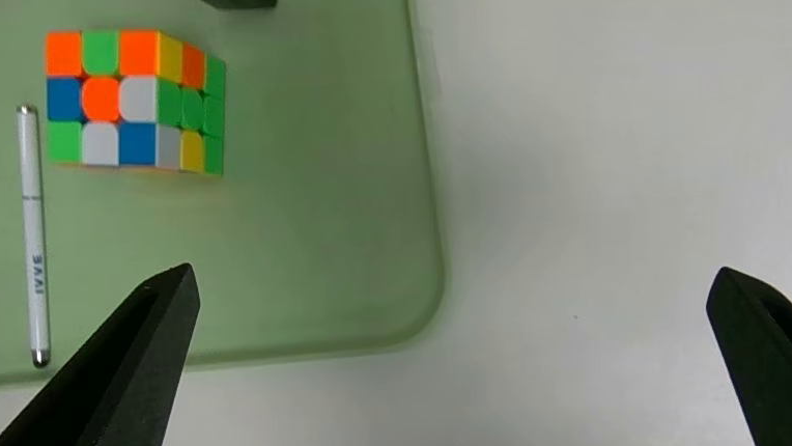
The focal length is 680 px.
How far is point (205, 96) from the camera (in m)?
0.314
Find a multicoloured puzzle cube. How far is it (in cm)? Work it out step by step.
Pixel: (135, 83)
Edges: (47, 100), (224, 103)
Size in the image = sqrt((224 - 47)^2 + (103 - 100)^2) = 177 px
True size ≈ 7.7 cm
Distance = focal length * true size / size in the image = 680 * 7.7 / 177 = 29.6 cm
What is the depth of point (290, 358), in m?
0.337
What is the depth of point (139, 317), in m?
0.111
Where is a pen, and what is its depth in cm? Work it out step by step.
Pixel: (29, 161)
Edges: (26, 105), (41, 367)
Size in the image = sqrt((41 - 26)^2 + (367 - 105)^2) = 262 px
True size ≈ 14.1 cm
Distance = focal length * true size / size in the image = 680 * 14.1 / 262 = 36.6 cm
